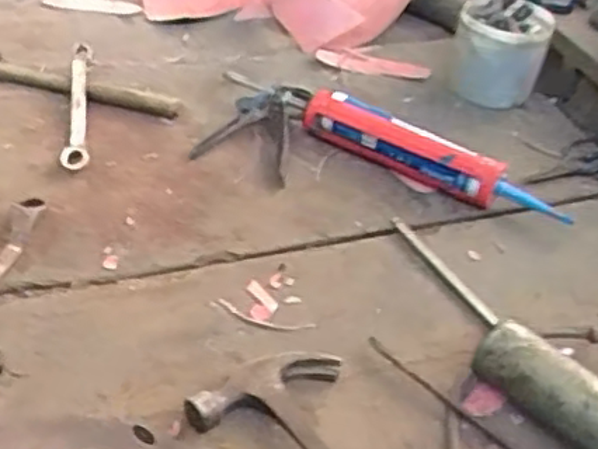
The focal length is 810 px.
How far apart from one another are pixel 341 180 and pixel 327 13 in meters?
0.358

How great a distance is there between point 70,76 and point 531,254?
58.8 centimetres

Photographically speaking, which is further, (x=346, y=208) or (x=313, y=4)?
(x=313, y=4)

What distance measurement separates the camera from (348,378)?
716 mm

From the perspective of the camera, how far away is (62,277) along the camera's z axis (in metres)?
0.778

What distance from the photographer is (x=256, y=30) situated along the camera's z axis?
1.236m

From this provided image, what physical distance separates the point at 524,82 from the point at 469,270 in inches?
13.09

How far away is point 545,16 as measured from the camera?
3.772 feet

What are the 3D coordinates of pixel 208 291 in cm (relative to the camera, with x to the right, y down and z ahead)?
(-8.7, 6.4, 77.8)

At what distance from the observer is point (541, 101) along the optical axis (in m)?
1.181

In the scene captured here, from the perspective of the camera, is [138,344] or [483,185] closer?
[138,344]

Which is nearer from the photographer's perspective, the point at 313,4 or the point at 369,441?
the point at 369,441

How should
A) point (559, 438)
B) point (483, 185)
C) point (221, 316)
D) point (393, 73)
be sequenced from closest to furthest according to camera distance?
point (559, 438) → point (221, 316) → point (483, 185) → point (393, 73)

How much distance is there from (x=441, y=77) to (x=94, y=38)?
499mm

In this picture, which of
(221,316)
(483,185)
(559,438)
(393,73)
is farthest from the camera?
(393,73)

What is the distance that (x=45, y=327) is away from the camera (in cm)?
72.6

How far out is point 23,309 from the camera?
0.739 metres

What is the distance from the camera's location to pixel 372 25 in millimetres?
1212

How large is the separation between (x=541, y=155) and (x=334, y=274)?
0.362 m

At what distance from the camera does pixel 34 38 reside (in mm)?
1159

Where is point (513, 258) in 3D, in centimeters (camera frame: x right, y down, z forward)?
(22.9, 3.7, 87.3)

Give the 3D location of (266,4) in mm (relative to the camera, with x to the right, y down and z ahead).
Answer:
(-52, -345, 1286)

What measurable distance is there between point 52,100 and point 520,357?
2.093ft
